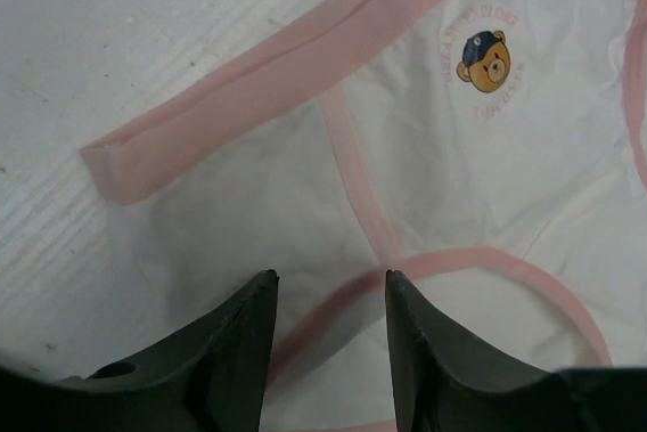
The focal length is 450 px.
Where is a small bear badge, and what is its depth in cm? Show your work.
Position in the image: (484, 65)
Edge pixels: (476, 88), (497, 31)
Apparent size = sqrt((497 - 476)^2 + (88 - 31)^2) = 61 px
True size ≈ 2.3 cm
Distance = focal length * true size / apparent size = 450 * 2.3 / 61 = 17.0 cm
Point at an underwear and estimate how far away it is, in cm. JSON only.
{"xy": [484, 122], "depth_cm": 17.5}
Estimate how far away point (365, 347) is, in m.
0.169
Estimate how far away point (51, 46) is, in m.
0.125
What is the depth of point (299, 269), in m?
0.158
